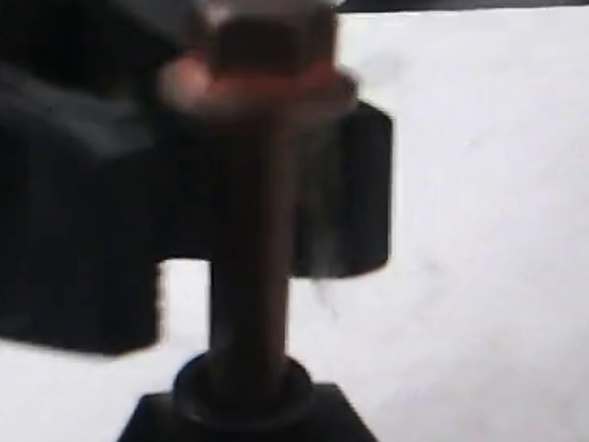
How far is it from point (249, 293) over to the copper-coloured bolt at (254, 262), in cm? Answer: 0.4 centimetres
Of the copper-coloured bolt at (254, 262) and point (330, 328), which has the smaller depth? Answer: the copper-coloured bolt at (254, 262)
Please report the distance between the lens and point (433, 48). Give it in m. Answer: 0.619 metres
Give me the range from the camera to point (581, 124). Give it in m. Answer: 0.463 metres
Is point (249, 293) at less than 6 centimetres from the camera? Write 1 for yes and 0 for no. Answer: 0
